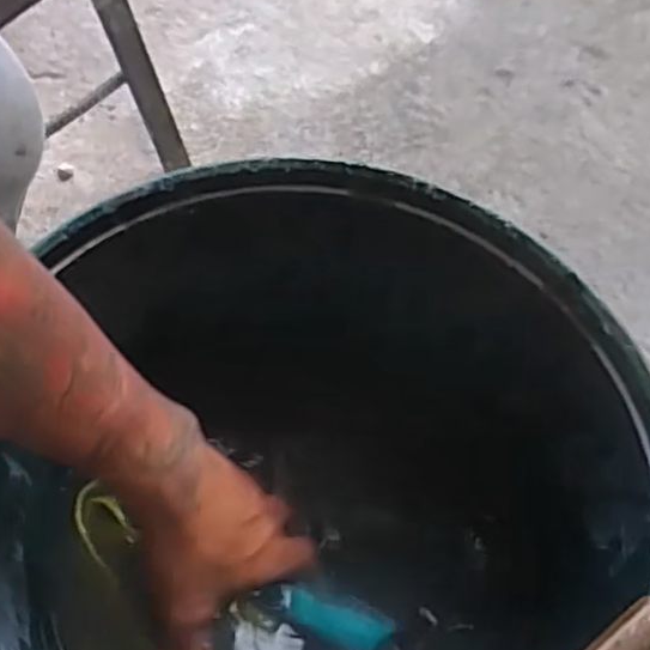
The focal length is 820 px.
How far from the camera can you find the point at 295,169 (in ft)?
1.266

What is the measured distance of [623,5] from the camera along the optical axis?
88.8cm

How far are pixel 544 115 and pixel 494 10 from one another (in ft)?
0.465

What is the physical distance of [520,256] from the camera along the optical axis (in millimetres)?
376

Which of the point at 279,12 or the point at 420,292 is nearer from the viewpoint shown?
the point at 420,292

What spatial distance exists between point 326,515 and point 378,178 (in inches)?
7.87

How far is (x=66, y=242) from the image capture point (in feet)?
1.203

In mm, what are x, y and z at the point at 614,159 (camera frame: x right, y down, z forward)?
(250, -141, 786)

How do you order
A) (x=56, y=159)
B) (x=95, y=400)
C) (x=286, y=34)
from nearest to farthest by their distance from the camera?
(x=95, y=400), (x=56, y=159), (x=286, y=34)

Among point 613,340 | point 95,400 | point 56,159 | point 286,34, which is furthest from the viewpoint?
point 286,34

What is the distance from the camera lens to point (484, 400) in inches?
17.69

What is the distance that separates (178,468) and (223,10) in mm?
629

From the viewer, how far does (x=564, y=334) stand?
421 mm

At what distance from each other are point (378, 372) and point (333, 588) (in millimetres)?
126

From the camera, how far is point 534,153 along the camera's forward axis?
78.7 cm

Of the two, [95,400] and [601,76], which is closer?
[95,400]

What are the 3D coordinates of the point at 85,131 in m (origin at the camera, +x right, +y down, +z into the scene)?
(-0.228, -0.182, 0.777)

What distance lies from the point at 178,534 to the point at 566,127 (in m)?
0.584

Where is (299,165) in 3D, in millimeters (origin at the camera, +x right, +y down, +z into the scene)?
(-13, -71, 385)

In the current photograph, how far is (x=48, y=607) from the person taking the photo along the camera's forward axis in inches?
17.30

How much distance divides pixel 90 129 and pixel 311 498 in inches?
18.38

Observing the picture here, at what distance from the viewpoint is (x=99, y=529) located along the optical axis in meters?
0.459

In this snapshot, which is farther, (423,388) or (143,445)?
(423,388)
